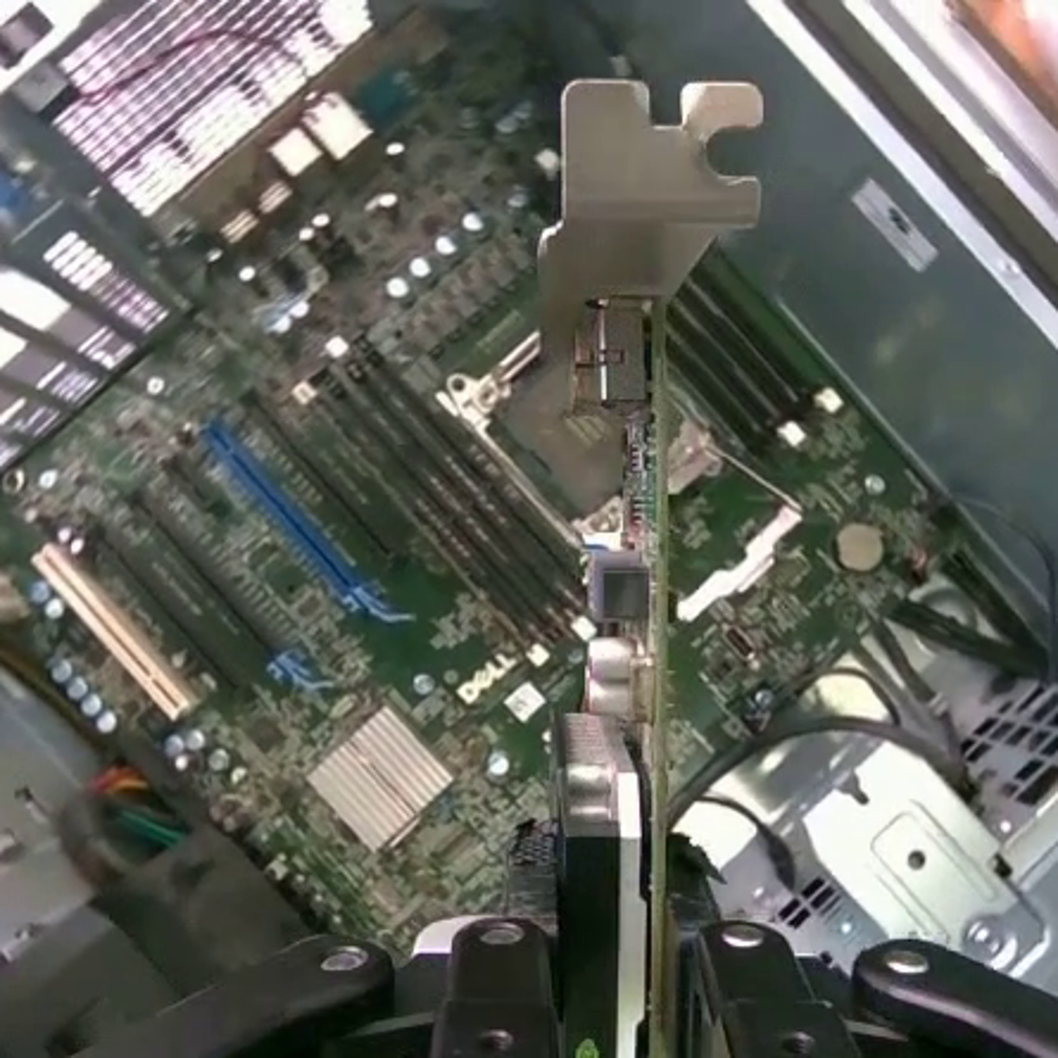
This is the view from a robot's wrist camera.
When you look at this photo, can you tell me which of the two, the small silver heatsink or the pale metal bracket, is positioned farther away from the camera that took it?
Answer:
small silver heatsink
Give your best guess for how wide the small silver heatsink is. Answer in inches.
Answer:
1.7
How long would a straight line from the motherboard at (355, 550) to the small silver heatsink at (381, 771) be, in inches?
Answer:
3.5
